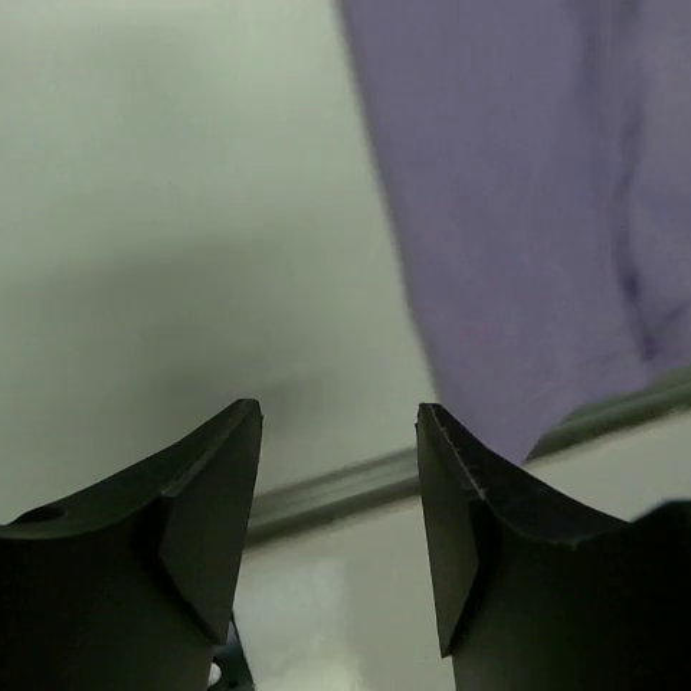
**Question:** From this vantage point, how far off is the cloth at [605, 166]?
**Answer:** 9.5 inches

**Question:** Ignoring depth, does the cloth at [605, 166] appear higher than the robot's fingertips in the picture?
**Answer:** yes

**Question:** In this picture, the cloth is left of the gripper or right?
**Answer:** right

